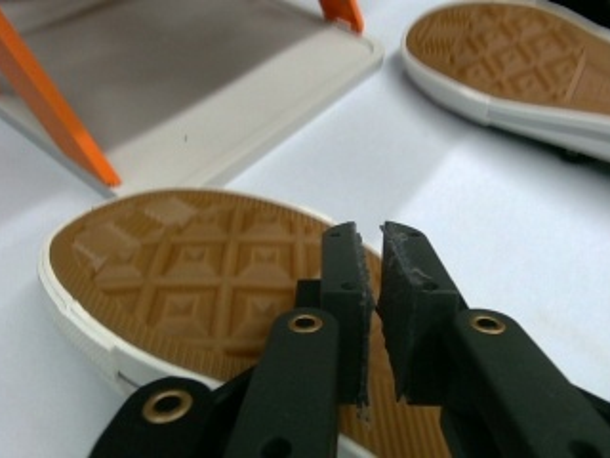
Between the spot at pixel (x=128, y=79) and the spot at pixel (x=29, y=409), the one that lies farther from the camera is the spot at pixel (x=128, y=79).
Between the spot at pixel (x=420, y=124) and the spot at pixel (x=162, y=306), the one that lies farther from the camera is the spot at pixel (x=420, y=124).
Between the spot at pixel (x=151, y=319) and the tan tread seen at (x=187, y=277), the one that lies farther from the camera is the tan tread seen at (x=187, y=277).
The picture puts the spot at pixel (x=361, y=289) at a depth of 0.080 m.
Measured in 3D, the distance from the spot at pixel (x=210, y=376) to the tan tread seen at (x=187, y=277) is 0.057 m.
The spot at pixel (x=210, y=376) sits 0.096 m from the camera.
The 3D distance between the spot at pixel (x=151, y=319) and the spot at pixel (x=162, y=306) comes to 0.008 m.
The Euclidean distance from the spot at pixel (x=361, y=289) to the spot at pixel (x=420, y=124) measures 0.238 m.
